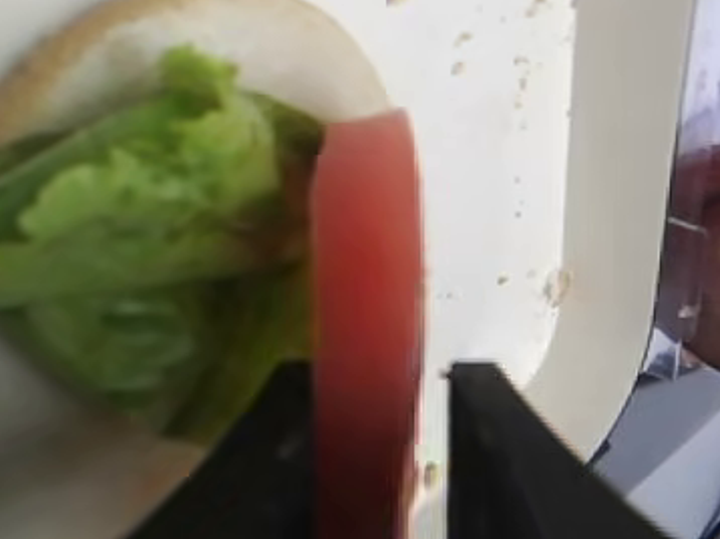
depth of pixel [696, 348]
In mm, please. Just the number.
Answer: 287
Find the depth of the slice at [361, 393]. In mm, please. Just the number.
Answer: 103
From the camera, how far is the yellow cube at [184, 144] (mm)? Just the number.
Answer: not in view
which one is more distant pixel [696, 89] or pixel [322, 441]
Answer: pixel [696, 89]
